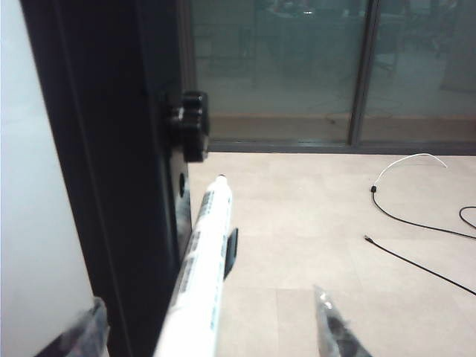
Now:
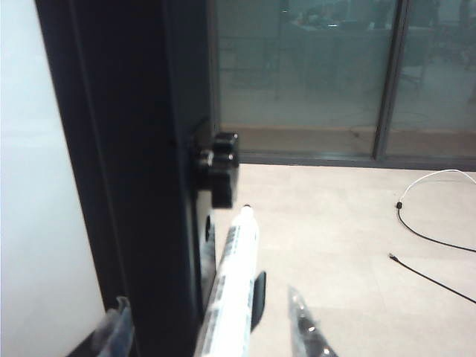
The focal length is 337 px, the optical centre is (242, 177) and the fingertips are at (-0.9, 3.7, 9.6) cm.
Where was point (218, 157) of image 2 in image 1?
[188, 111]
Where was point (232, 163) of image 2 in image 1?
[201, 118]
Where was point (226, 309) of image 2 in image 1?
[201, 257]
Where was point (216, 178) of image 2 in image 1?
[187, 131]
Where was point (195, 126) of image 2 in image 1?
[166, 83]
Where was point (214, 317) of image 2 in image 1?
[190, 263]
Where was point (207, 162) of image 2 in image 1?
[178, 117]
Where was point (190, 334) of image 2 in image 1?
[168, 280]
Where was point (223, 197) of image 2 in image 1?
[194, 150]
